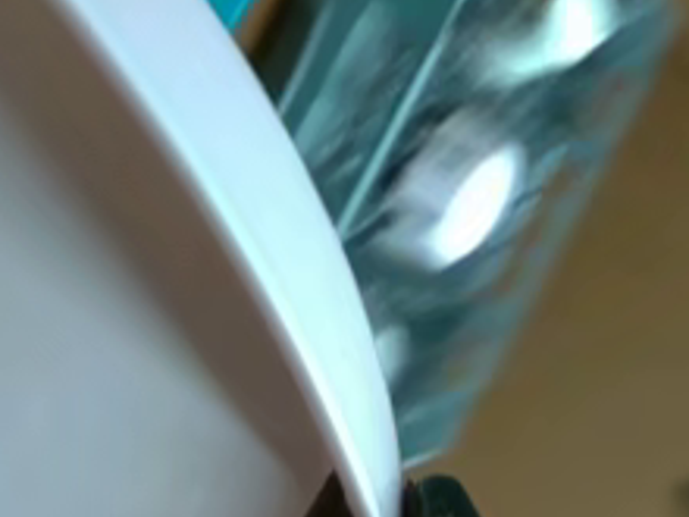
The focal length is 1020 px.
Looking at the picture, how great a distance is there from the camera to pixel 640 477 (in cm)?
113.8

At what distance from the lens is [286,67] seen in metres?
0.576

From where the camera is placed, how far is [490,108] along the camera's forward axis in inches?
28.34

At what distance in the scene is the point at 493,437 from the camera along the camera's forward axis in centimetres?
120.4

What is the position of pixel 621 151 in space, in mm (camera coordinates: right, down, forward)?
(328, -126, 1180)

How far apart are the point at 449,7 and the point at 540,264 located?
48.7 cm

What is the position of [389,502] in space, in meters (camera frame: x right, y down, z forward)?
(0.004, 0.019, 0.081)

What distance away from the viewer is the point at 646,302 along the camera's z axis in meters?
1.154

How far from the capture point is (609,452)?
115.4cm

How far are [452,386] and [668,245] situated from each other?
351mm

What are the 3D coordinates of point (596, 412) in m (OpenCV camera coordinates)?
(0.288, 0.173, 1.163)

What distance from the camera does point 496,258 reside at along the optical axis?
0.887 metres

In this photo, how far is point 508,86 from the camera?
73.0 centimetres

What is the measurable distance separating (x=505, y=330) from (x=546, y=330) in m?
0.198

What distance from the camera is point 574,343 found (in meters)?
1.179
